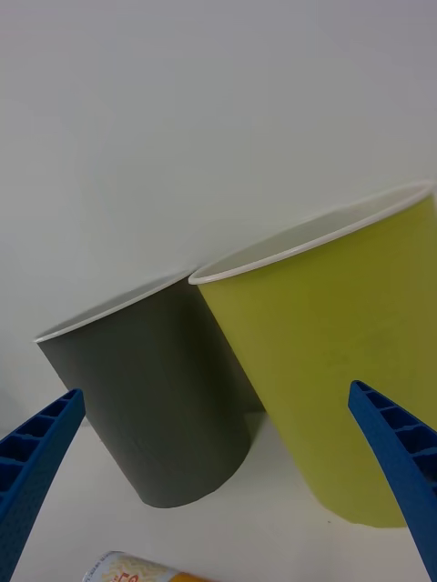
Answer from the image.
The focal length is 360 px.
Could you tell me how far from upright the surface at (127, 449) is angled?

5 degrees

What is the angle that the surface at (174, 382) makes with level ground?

85 degrees

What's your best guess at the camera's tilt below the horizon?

9 degrees

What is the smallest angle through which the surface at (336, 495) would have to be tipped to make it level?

86 degrees

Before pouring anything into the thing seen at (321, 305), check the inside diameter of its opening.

19 cm

